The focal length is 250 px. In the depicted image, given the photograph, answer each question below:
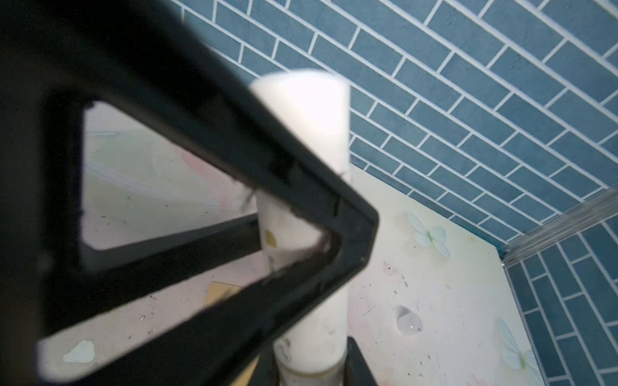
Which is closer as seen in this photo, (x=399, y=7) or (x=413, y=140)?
(x=399, y=7)

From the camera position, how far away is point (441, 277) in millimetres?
456

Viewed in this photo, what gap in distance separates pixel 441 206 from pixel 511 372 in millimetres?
329

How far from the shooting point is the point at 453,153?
20.60 inches

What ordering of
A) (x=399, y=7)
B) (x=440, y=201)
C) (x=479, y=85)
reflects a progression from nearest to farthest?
1. (x=399, y=7)
2. (x=479, y=85)
3. (x=440, y=201)

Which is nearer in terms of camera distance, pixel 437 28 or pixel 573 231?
pixel 437 28

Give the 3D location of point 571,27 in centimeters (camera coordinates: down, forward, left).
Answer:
(-22.3, 37.3, -37.7)

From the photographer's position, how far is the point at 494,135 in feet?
1.580

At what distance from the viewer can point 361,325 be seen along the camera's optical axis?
328mm

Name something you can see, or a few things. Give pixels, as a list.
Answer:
- white cylinder (304, 132)

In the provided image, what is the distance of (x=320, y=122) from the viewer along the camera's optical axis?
5.8 centimetres

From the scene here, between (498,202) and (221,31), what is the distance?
0.682 metres

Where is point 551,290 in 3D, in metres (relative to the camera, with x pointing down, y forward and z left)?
(0.195, 0.512, -0.514)

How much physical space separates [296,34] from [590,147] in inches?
22.23

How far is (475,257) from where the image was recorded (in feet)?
1.779

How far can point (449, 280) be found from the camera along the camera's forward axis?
0.462 metres

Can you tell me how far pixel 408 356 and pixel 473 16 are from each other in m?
0.480

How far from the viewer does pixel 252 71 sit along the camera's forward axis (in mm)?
530
